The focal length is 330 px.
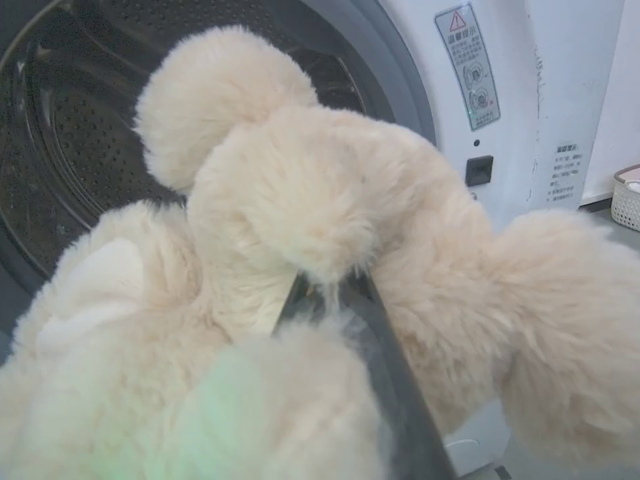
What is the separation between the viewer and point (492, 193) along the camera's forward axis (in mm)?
253

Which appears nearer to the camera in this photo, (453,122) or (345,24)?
(345,24)

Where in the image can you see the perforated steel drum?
(67,133)

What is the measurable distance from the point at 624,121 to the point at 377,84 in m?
1.20

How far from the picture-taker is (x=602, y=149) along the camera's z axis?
37.28 inches

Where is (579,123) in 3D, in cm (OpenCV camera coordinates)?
(19.4, -8.8, 22.2)

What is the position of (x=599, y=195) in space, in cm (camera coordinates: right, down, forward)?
(95.8, -15.4, 102.5)

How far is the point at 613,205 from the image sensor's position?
96.9 cm

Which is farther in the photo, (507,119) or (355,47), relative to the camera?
(507,119)

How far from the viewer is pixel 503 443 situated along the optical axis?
0.43 metres

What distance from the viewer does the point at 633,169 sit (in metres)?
0.99

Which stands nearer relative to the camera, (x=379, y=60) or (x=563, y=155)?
(x=379, y=60)

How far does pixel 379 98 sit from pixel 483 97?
0.08 metres

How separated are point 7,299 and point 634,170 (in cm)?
151.3

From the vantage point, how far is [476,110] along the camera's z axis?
0.22 m

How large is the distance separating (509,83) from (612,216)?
1.14 m

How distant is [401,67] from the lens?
0.629ft

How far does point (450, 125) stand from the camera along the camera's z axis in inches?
8.68
